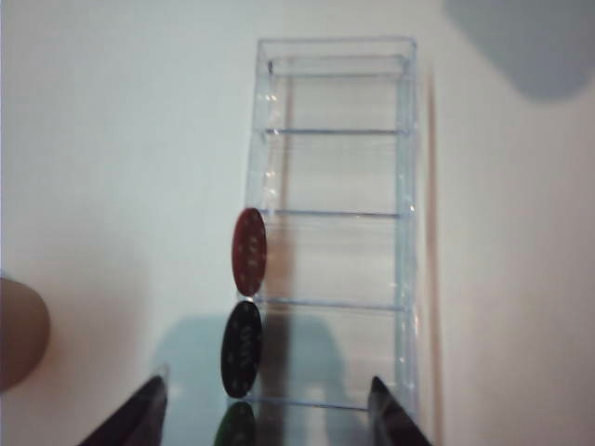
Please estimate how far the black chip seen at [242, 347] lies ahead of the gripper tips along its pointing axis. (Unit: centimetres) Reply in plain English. Projected onto the approach axis, the distance from the fingertips to the black chip seen at [242, 347] comes to 6.0 cm.
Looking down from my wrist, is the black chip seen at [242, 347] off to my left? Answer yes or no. yes
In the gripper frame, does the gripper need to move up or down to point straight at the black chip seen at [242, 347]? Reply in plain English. For pointing at the black chip seen at [242, 347], the required vertical shift in the tool frame is down.
